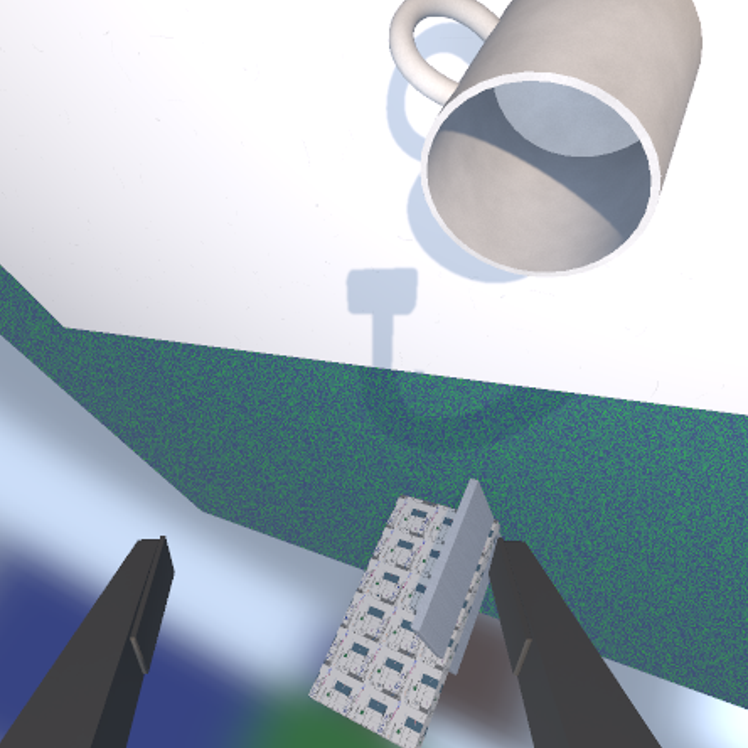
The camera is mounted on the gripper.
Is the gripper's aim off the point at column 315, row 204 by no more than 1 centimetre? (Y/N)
N
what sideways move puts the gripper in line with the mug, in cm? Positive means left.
-11.0
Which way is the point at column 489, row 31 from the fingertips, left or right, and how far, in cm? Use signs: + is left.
-6.7
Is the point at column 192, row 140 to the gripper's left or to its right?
left
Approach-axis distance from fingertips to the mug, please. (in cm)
23.3
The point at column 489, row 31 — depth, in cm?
24.9
